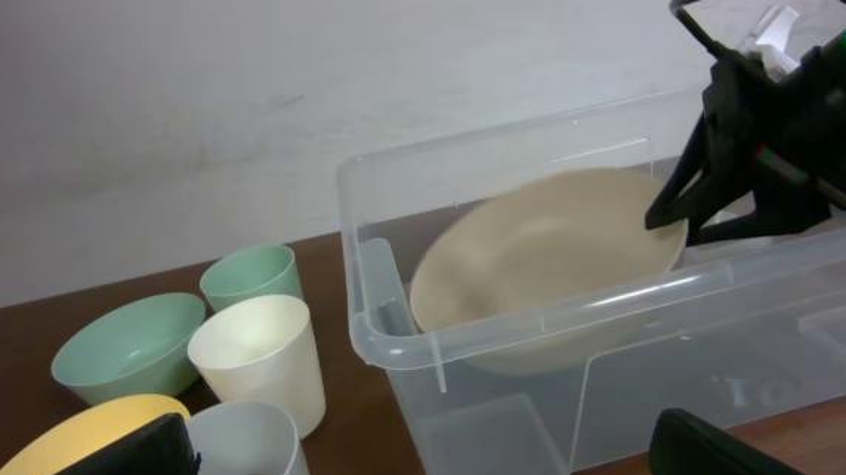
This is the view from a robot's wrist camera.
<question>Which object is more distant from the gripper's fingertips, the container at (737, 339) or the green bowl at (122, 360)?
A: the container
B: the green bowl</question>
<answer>B: the green bowl</answer>
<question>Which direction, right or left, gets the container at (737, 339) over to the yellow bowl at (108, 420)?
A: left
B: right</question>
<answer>A: left</answer>
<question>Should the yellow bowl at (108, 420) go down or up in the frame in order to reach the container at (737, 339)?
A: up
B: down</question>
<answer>A: up</answer>
